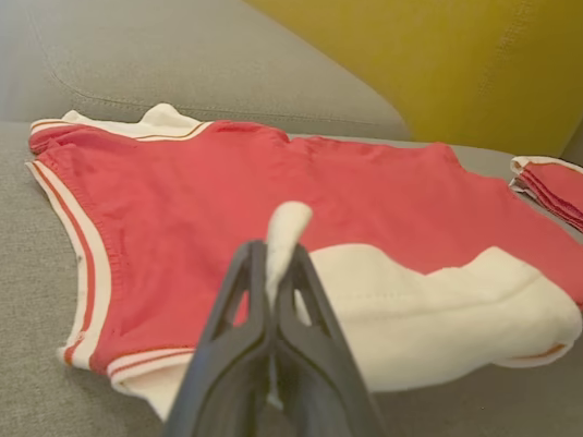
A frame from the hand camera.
Guess how far the spot at (106, 282) is from the lens.

24.6 centimeters

Measure how much further back the spot at (192, 21) is relative to the spot at (438, 328).

70.7 centimeters

Looking at this photo, what's the depth of the spot at (432, 129)?

86.0 centimeters

Measure how far the spot at (142, 251) and the spot at (106, 282) are from each other.

3.2 centimeters

